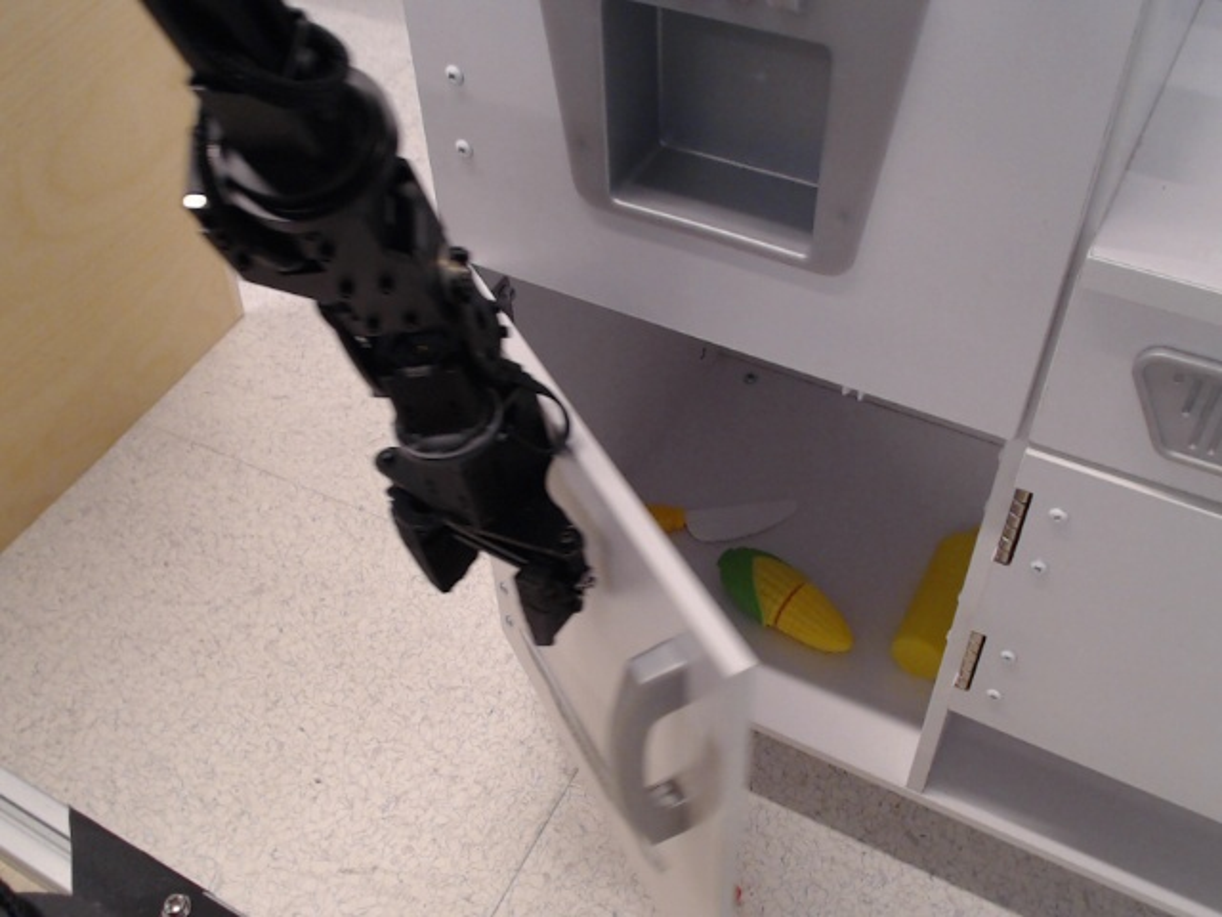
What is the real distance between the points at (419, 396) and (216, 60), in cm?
16.1
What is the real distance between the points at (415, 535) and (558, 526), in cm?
7.3
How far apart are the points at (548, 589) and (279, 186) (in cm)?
20.2
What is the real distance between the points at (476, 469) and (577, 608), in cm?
9.3
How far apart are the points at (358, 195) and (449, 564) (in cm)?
24.0
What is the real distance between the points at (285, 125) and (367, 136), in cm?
3.3
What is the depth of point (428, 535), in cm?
48.5
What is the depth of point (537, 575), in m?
0.442
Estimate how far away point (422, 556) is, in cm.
49.1
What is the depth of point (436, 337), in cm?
40.1
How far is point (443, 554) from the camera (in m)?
0.499
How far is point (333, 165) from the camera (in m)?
0.282
